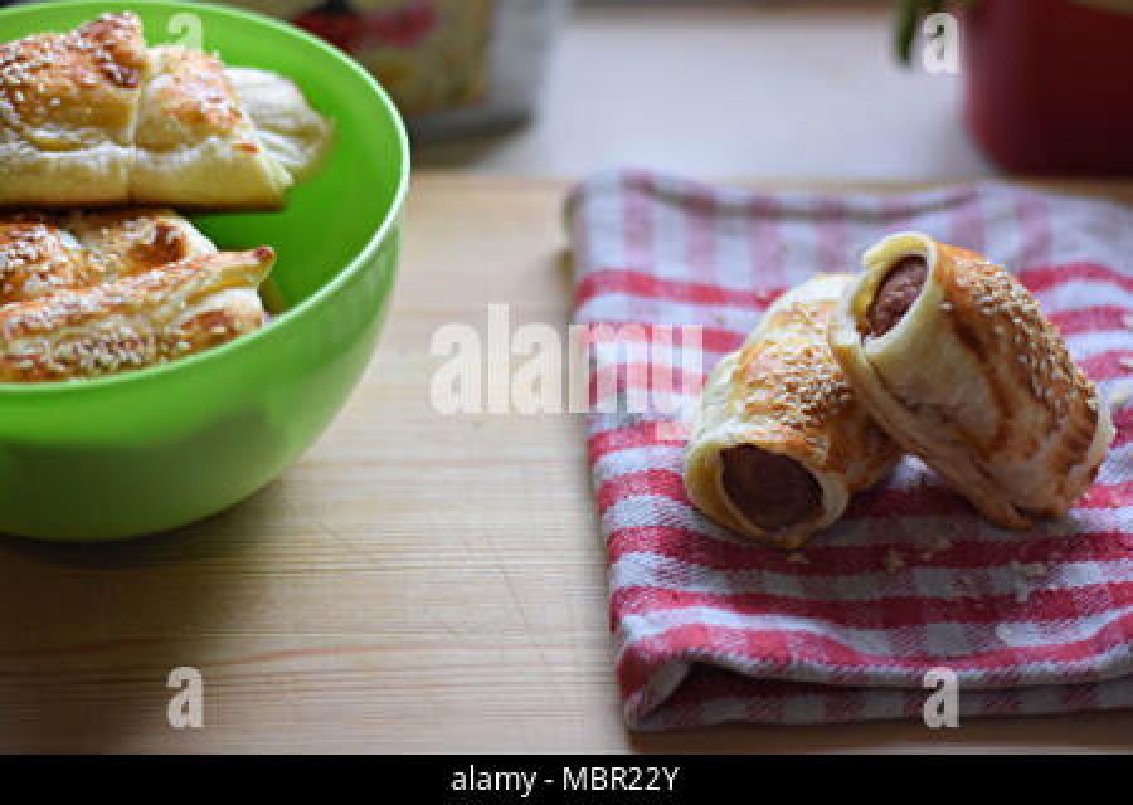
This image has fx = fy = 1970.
Operator: Less than 30cm between the lens and the pastry on cloth at pixel (970, 378)? Write 1 for yes and 0 for no.
Robot: 0
Operator: From where this photo was taken, how far away is the spot at (51, 199), in centimeters?
Robot: 49.2cm
Operator: How do the spot at (774, 275) and the spot at (275, 406) compare, which is closer to the camera?
Robot: the spot at (275, 406)
Operator: Distance of the pastry on cloth at pixel (970, 378) relative to the spot at (540, 267), in centimeters?
Robot: 17.1cm
Operator: Work out how far the spot at (540, 267) is from the camera's viewpoint. (in centimeters)
Robot: 61.3cm
Operator: The spot at (774, 275) to the spot at (51, 199), how far, in centimeters?
Robot: 22.1cm
